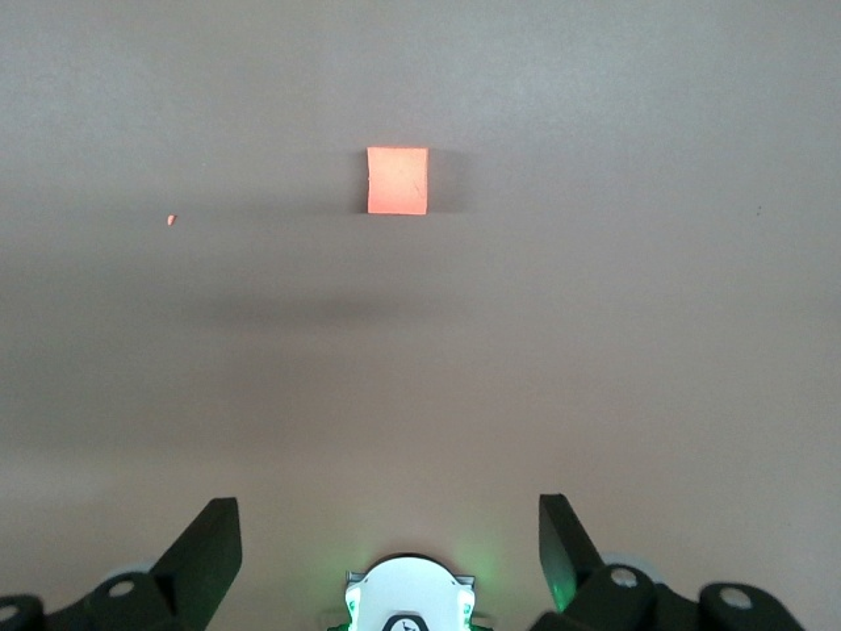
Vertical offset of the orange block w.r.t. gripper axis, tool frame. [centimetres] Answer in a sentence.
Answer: Go 17.0cm up.
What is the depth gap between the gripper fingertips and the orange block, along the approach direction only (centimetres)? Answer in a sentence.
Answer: The orange block is 37.5cm ahead.
